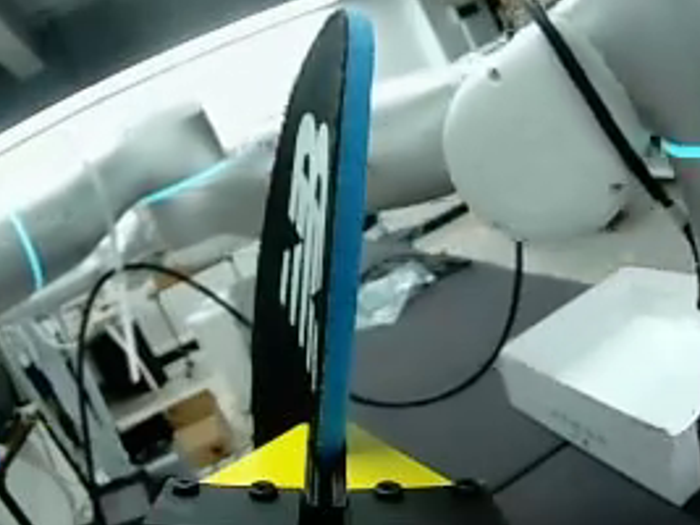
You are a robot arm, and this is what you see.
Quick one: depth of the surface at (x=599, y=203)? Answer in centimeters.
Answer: About 23.4 centimeters.
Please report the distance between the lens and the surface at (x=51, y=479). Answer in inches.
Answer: About 79.2 inches.
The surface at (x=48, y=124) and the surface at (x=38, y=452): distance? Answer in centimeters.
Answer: About 332.1 centimeters.
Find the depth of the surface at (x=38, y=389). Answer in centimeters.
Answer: About 185.3 centimeters.
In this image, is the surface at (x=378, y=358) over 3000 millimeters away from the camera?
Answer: No.
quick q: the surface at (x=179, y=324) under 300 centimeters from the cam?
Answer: No.
